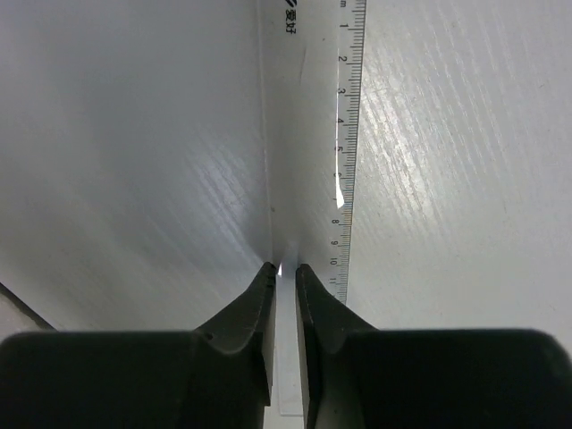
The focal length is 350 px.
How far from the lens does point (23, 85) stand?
4.60 inches

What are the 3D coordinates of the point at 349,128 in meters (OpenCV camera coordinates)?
(0.020, -0.030, 0.120)

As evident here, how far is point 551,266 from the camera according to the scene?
147mm

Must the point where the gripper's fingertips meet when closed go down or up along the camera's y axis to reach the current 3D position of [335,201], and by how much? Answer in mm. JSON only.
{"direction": "up", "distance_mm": 29}

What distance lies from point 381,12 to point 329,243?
8.2 centimetres

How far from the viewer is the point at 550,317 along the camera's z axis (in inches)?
6.29

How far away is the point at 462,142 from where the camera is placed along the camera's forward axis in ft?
0.40

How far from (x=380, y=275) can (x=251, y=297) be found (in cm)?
6.8

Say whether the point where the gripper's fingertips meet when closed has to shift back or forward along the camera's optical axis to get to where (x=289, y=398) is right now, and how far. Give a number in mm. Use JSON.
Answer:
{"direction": "forward", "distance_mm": 42}

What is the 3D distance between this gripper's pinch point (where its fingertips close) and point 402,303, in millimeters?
55

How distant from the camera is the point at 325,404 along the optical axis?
0.196ft

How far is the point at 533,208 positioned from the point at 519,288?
3.9 centimetres

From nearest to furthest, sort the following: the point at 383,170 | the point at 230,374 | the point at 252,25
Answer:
the point at 230,374 < the point at 252,25 < the point at 383,170

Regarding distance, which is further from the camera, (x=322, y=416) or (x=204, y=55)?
(x=204, y=55)

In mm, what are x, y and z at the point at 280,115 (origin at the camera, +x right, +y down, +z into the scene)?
(-3, -34, 119)

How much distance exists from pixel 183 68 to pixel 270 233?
0.220 feet

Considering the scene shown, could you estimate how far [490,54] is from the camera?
109 mm

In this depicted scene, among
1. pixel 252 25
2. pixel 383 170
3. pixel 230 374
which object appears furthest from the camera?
pixel 383 170

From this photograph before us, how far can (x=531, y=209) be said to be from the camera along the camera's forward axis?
134 mm

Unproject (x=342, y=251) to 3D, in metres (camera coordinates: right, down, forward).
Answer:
(0.021, 0.014, 0.144)

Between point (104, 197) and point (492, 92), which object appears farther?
point (104, 197)

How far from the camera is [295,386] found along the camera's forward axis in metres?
0.18

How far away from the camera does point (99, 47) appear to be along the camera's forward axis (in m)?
0.11

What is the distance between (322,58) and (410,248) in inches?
3.20

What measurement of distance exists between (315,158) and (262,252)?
0.05 metres

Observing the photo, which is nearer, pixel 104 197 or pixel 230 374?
pixel 230 374

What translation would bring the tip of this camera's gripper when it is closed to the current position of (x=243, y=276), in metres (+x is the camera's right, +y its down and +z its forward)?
(-0.018, 0.003, 0.003)
